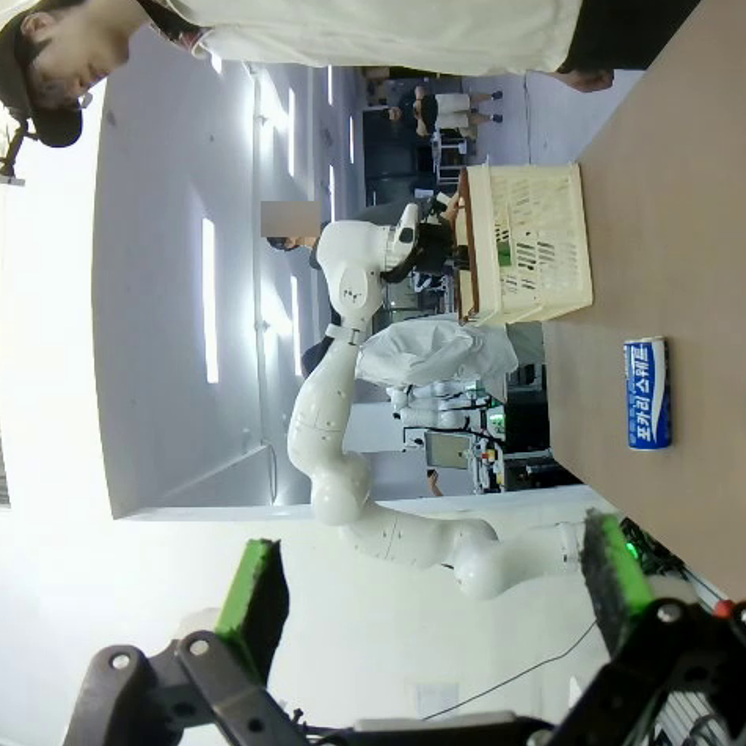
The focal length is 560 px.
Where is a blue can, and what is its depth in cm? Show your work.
Position in the image: (646, 391)
Edge pixels: (646, 340), (650, 450)
Apparent size = √((650 − 646)² + (450 − 340)²) = 110 px
Physical size ≈ 13.1 cm
Distance from the camera = focal length × physical size / apparent size = 560 × 13.1 / 110 = 66.7 cm
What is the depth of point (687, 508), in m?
0.609
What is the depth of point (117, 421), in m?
2.274
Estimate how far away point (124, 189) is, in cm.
231.4
